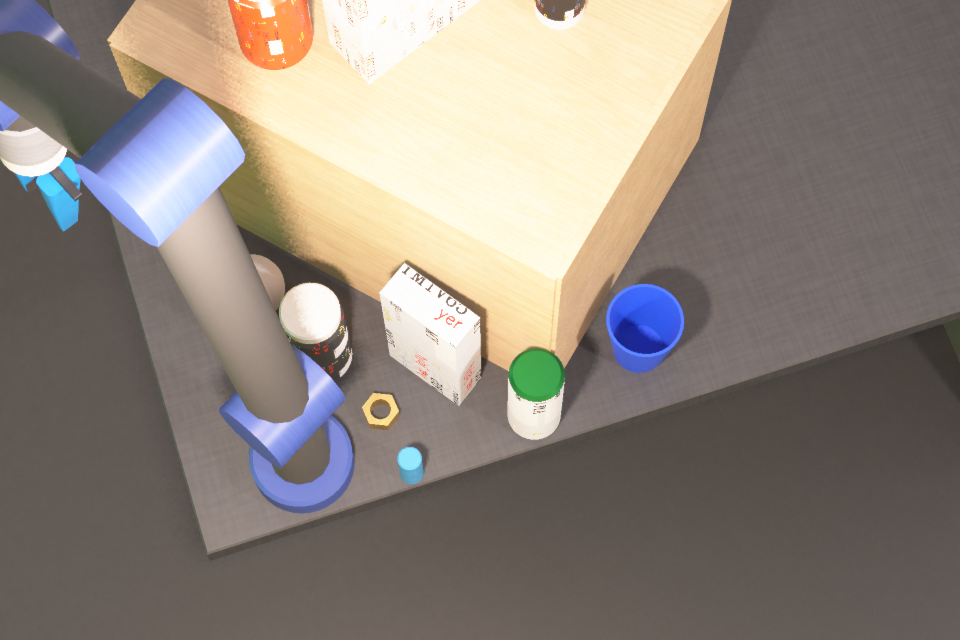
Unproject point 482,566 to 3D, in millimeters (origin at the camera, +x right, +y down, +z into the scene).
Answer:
(4, 350, 2650)

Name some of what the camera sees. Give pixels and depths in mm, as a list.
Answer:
- can (535, 393): 1736 mm
- jar (317, 327): 1760 mm

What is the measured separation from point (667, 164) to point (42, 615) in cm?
126.0

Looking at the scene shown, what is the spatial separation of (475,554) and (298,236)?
91.1 cm

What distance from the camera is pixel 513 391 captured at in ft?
5.72

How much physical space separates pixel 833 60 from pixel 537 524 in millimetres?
928

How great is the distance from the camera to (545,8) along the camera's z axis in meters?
1.64

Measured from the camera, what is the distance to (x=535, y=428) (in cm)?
181.9

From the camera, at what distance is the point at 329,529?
267.0 centimetres

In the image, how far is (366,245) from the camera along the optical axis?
5.823 ft

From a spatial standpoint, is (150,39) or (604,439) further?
(604,439)

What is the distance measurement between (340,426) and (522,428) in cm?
17.9

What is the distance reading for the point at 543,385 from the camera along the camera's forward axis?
5.704ft

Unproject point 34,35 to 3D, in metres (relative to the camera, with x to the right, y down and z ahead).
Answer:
(-0.339, -0.216, 1.419)

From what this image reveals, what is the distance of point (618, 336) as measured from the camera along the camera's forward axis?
1891 millimetres

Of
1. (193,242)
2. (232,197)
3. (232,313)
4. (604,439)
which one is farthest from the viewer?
(604,439)

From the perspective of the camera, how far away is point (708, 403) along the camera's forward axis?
107.46 inches

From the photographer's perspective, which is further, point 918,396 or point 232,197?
point 918,396
